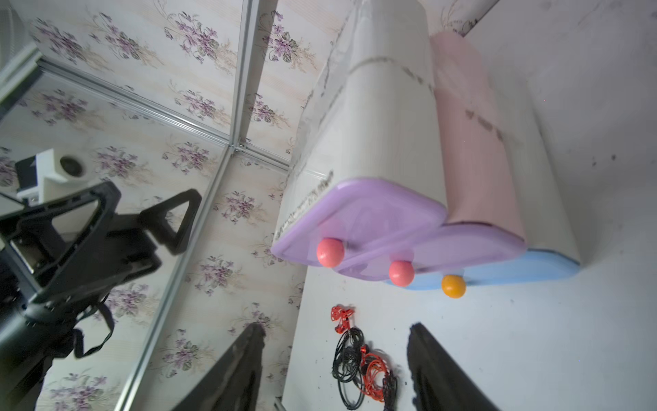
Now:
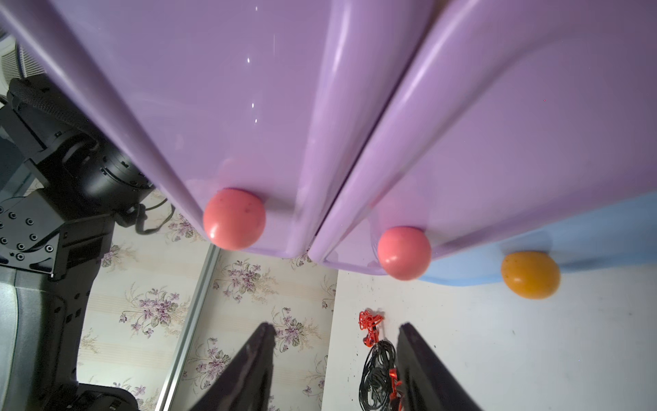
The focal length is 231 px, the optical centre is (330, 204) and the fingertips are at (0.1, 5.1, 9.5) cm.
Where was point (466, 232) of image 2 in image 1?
[428, 266]
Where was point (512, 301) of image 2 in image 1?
[442, 299]
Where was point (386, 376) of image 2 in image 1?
[356, 352]
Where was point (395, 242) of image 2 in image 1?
[398, 267]
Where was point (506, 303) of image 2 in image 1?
[438, 300]
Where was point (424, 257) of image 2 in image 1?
[411, 276]
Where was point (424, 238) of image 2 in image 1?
[411, 266]
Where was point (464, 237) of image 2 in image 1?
[428, 267]
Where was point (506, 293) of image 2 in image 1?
[439, 294]
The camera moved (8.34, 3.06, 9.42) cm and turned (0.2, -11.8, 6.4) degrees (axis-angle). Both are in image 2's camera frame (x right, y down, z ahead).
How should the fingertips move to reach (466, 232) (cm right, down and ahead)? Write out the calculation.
Match in image 1: (428, 266)
Lens distortion: small, but non-square pixels can throw off triangulation
Depth: about 10.0 cm
Right of the camera = (x - centre x) * depth / focal length = (466 - 330) * 10.0 / 231 = 5.9 cm
Down from the camera = (y - centre y) * depth / focal length = (232 - 204) * 10.0 / 231 = 1.2 cm
Offset = (right, down, depth) - fingertips = (5.9, 1.2, 10.0) - (0.1, 5.1, 9.5) = (5.8, -3.9, 0.5) cm
Would closing now pinch that exact spot? no
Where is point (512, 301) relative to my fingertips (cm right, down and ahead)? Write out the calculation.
Match in image 1: (442, 299)
Lens distortion: small, but non-square pixels can throw off triangulation
Depth: about 17.0 cm
Right of the camera: about 13.4 cm
Down from the camera: about 6.7 cm
Offset = (right, down, depth) - fingertips = (13.4, 6.7, 17.0) - (0.1, 5.1, 9.5) = (13.3, 1.6, 7.5) cm
Would closing now pinch that exact spot? no
